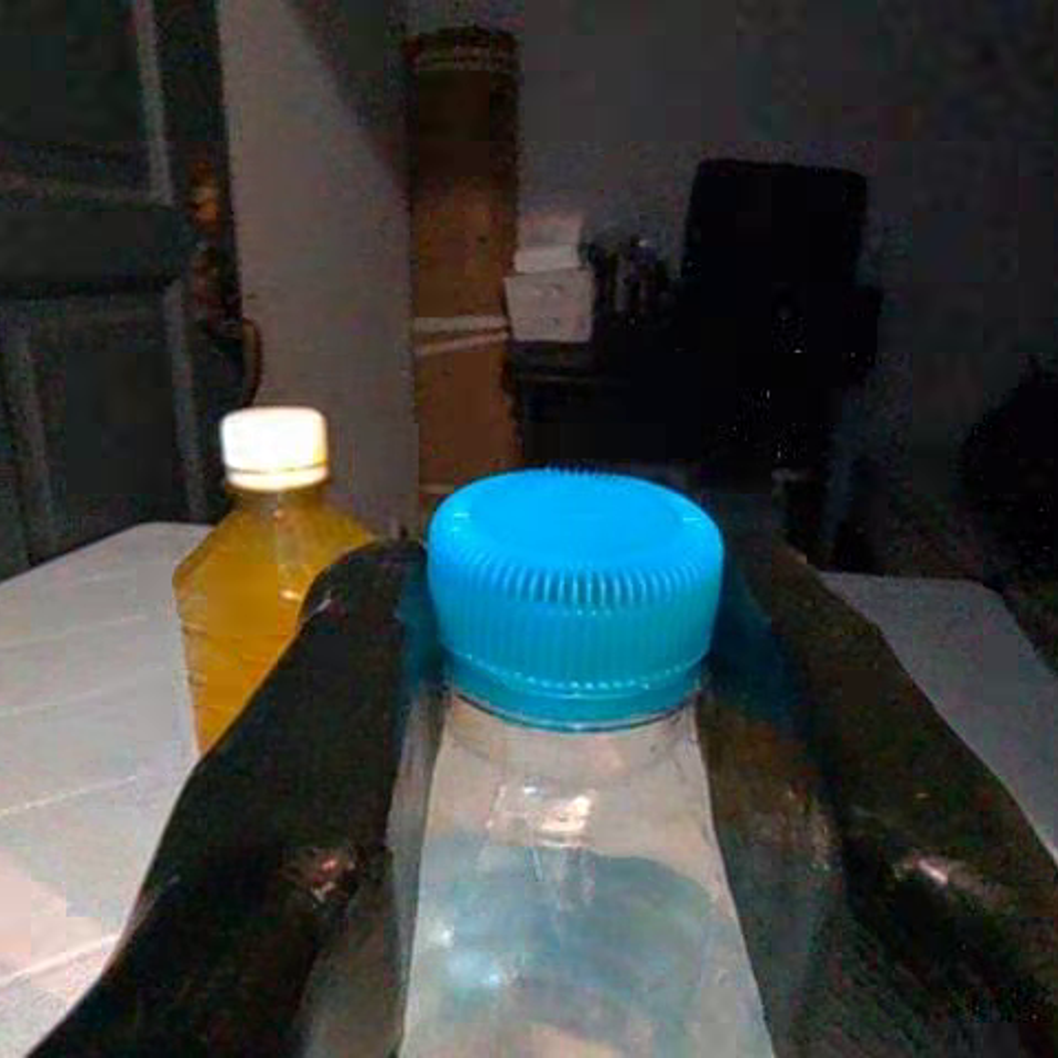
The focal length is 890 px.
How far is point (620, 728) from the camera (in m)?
0.083
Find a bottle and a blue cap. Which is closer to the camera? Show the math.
Bottle: at (241, 585), depth ≈ 25.0 cm
Blue cap: at (574, 583), depth ≈ 7.7 cm
Comparison: 7.7 < 25.0
Closer: blue cap
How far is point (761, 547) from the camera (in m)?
0.090
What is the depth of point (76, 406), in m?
0.833
